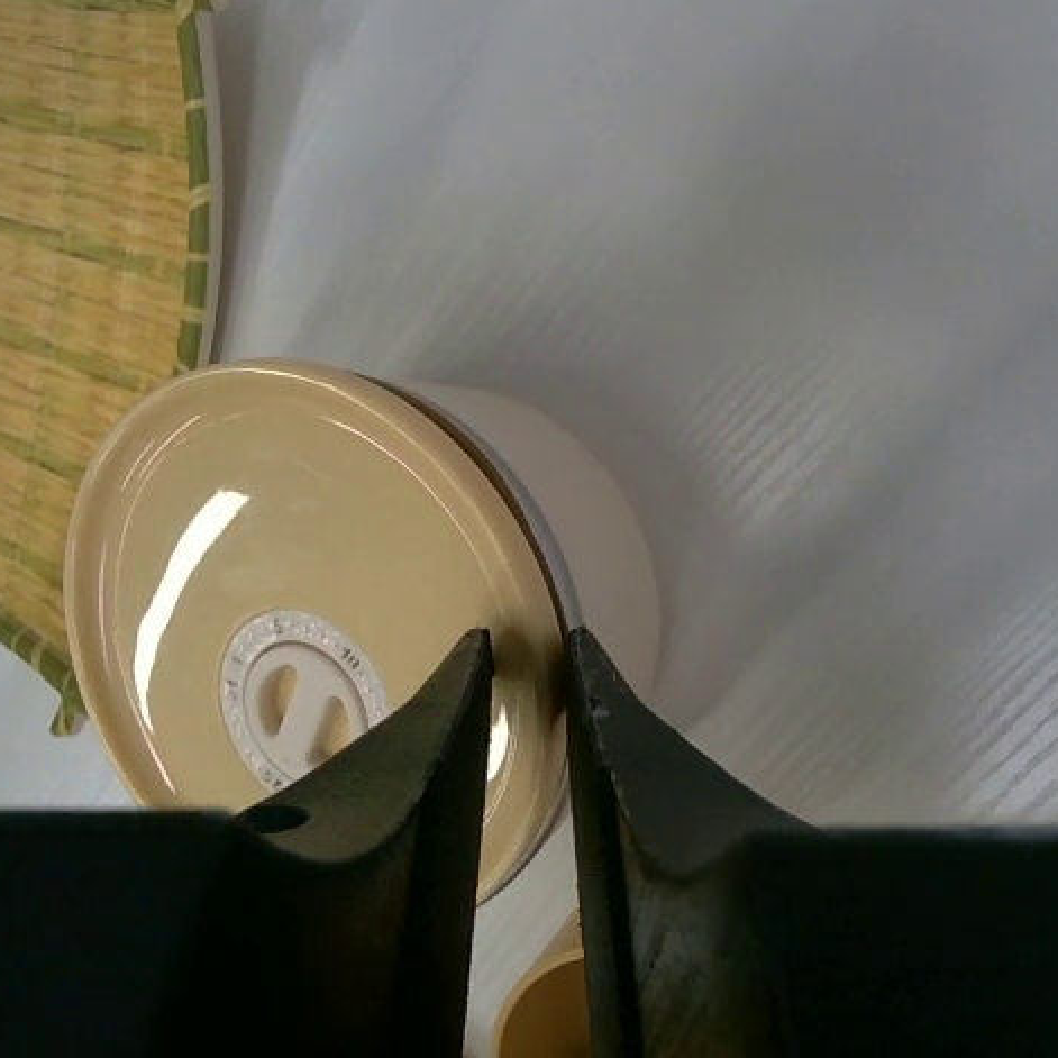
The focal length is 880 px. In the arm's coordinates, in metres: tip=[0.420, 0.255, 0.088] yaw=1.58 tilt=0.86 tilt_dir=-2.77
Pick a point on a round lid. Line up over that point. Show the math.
Round lid: pixel (290, 542)
Going straight down, the gripper lands at: (608, 604)
Gap right in the image: about -0.047 m
Gap up in the image: about 0.015 m
Image right, in the arm's axes = (cos(yaw), sin(yaw)) = (cos(1.58), sin(1.58)) = (-0.009, 1.000)
Image up, in the arm's axes = (-sin(yaw), cos(yaw)) = (-1.000, -0.009)
Move = gap right * image right + gap up * image up = -0.047 * (-0.009, 1.000) + 0.015 * (-1.000, -0.009) = (-0.015, -0.047) m
Goal = tip + move = (0.420, 0.255) + (-0.015, -0.047) = (0.405, 0.208) m
Distance to move = sqrt((-0.015)^2 + (-0.047)^2) = 0.049 m
Already lined up (within 0.02 m)? 0.049 >= 0.02, so no
